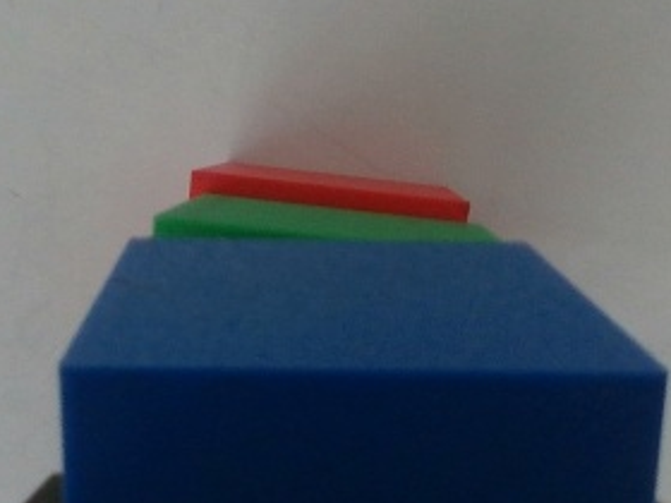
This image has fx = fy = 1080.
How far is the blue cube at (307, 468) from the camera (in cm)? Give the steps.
True size ≈ 5.0 cm
Edge pixels: (63, 468), (655, 468)
Apparent size = 655 - 63 = 592 px
Distance from the camera = focal length · true size / apparent size = 1080 · 5.0 / 592 = 9.1 cm
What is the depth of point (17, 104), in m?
0.237
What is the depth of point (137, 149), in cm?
23.7
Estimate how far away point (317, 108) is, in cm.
23.5
